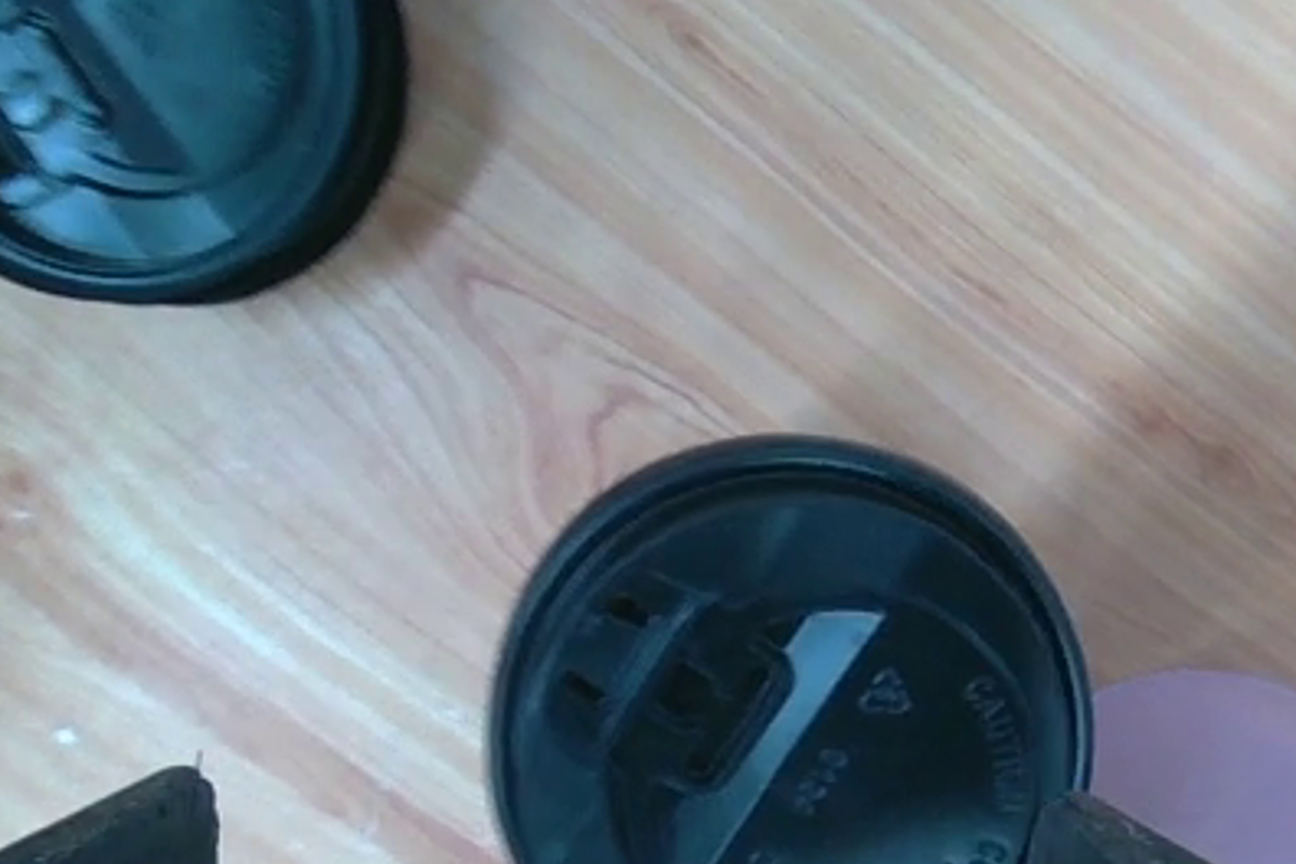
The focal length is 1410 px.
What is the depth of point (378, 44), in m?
0.253
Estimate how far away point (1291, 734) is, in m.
0.269
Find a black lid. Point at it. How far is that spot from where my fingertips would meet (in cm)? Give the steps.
Where the fingertips would meet: pixel (620, 807), depth: about 14.9 cm
Black lid: pixel (790, 724), depth: about 19.8 cm
Forward = object depth - fingertip depth = 19.8 - 14.9 = 4.9 cm
Right of the fingertips: about 2.2 cm
Down from the fingertips: about -0.6 cm
Straight-line distance = sqrt(forward^2 + right^2 + down^2) = sqrt(4.9^2 + 2.2^2 + (-0.6)^2) = 5.4 cm
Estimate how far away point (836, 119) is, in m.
0.294
